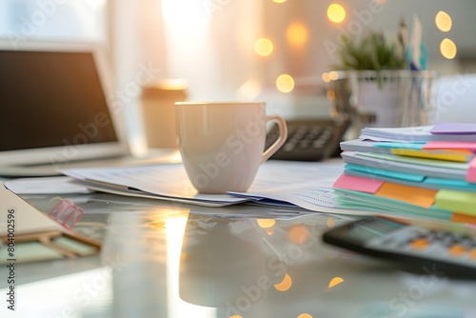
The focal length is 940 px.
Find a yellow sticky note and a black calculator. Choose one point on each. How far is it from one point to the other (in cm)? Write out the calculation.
Yellow sticky note: pixel (433, 154), depth ~ 86.1 cm
Black calculator: pixel (308, 139), depth ~ 135.3 cm
Gap in the image plane ~ 8.1 cm
Depth gap = 135.3 - 86.1 = 49.2 cm
Total distance = sqrt(gap in the image plane**2 + depth gap**2) = sqrt(8.1**2 + 49.2**2) = 49.9 cm
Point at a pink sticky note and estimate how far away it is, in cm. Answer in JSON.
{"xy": [358, 184], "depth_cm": 91.1}
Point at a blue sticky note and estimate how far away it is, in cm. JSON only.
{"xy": [386, 172], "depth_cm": 89.2}
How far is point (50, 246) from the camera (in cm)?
79.6
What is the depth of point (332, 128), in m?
1.364
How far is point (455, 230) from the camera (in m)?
0.757
